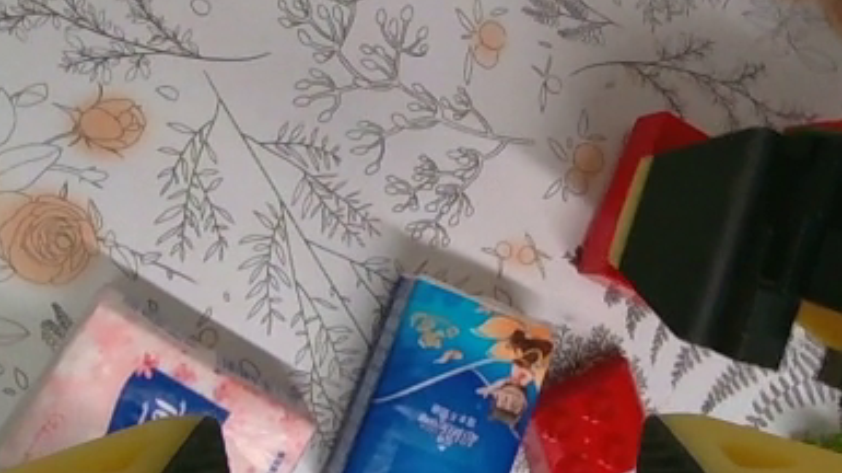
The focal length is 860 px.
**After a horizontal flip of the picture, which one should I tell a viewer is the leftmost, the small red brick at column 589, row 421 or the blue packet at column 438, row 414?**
the small red brick

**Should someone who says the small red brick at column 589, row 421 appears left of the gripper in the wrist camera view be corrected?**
yes

